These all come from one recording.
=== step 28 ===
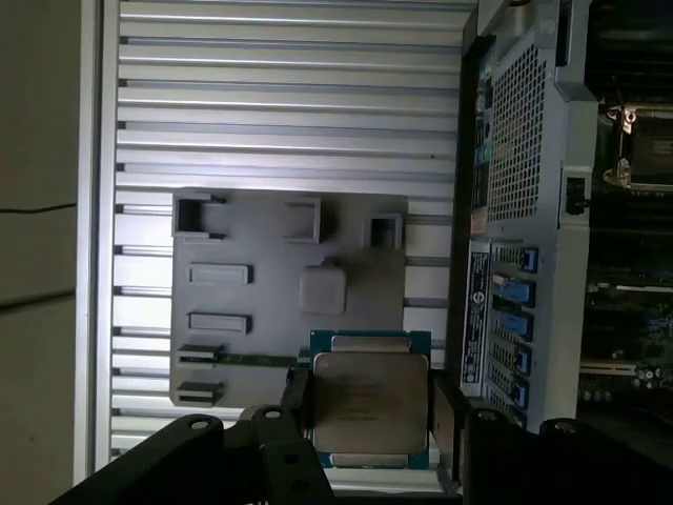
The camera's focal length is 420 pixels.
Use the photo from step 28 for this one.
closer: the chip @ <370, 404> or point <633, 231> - The chip @ <370, 404>.
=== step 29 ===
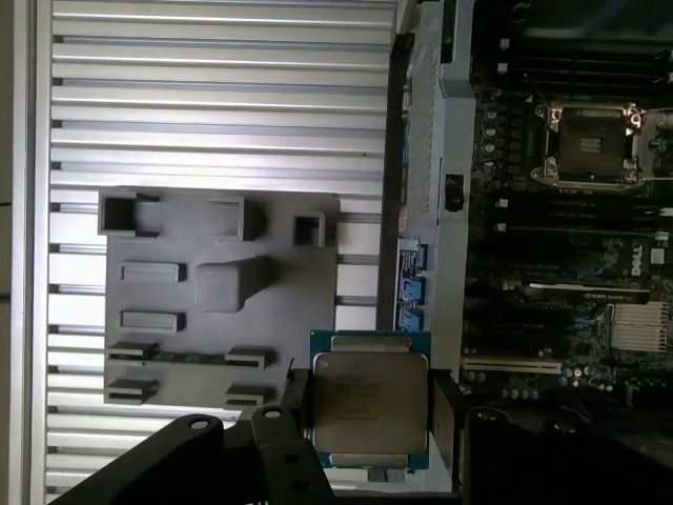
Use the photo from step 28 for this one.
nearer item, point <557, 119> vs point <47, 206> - Point <557, 119>.
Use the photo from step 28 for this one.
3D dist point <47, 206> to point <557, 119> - 140.8 centimetres.
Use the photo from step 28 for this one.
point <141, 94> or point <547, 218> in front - Point <547, 218>.
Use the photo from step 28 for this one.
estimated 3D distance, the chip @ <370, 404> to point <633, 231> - 33.8 centimetres.
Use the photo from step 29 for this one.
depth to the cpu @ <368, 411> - 15.5 centimetres.
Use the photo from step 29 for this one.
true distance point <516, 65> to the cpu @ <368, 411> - 33.9 centimetres.
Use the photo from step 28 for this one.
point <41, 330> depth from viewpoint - 124.2 centimetres.
